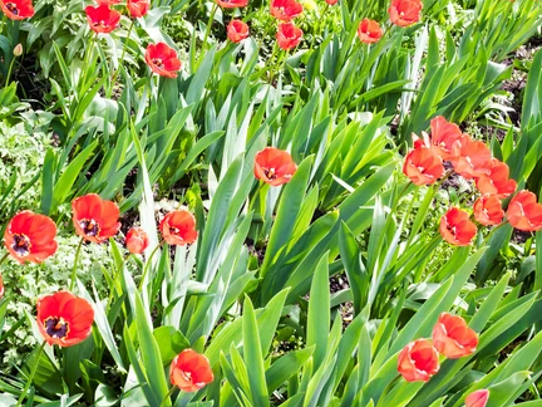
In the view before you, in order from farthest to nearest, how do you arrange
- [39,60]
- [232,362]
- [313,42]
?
[313,42] → [39,60] → [232,362]

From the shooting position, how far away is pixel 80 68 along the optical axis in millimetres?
2913

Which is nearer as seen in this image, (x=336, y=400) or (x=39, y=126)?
(x=336, y=400)

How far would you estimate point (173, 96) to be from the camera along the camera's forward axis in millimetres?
2640

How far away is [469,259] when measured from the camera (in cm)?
202

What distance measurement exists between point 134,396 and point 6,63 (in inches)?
60.5

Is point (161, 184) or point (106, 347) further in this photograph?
point (161, 184)

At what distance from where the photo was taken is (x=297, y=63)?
339 cm

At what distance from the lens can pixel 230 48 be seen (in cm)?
289

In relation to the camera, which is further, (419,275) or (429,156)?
(419,275)

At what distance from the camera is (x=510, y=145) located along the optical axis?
113 inches

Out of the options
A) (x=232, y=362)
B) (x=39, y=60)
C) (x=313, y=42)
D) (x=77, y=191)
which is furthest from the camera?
(x=313, y=42)

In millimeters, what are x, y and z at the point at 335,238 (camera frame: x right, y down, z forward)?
(176, 94, 2255)

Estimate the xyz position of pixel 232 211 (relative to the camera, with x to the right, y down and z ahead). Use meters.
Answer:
(-0.10, 0.02, 2.14)

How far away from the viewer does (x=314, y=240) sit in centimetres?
226

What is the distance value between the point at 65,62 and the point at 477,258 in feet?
5.42

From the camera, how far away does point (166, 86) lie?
8.65 ft

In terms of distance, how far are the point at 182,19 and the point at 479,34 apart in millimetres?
1247

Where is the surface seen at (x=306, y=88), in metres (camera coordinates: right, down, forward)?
(0.13, -0.43, 3.06)

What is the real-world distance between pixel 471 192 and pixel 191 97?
1.04 meters

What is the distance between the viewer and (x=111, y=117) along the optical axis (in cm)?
263

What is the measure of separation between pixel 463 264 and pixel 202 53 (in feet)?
3.96

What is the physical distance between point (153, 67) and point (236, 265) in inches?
24.6
